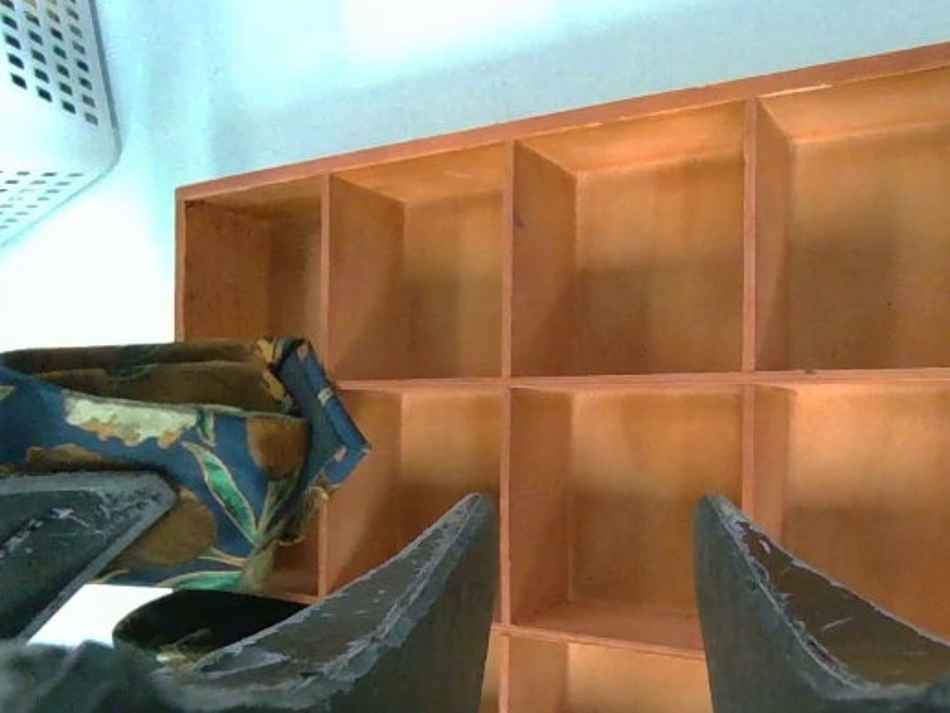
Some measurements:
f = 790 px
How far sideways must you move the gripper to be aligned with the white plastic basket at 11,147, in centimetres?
Left by 28 cm.

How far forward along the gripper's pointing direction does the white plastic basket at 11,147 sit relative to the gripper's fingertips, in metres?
0.26 m.

